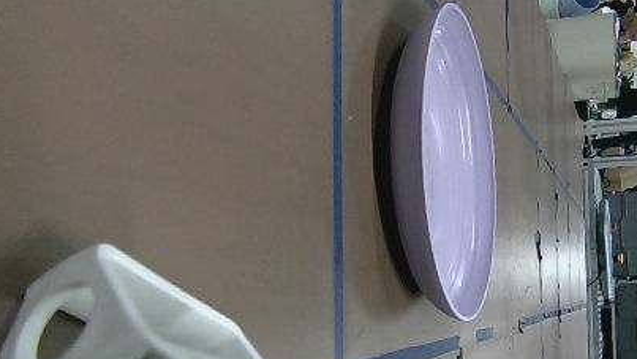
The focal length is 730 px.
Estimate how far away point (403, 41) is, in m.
0.45
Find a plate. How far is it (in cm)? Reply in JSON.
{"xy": [440, 124], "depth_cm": 49.7}
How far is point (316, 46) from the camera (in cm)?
32.2
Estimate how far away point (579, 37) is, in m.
1.51
